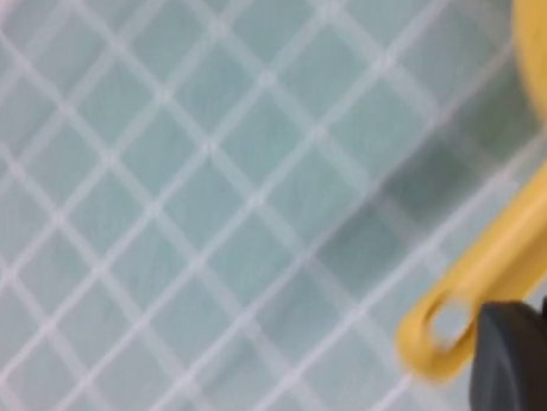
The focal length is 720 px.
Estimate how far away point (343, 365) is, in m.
0.40
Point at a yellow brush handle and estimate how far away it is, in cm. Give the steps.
Position in the image: (529, 238)
Endpoints: (474, 244), (527, 292)
Size in the image = √((527 - 474)² + (292 - 244)²) = 72 px
True size ≈ 3.2 cm
Depth = focal length · true size / size in the image = 720 · 3.2 / 72 = 32.0 cm
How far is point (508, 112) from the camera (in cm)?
37.6
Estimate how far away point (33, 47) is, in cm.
47.8
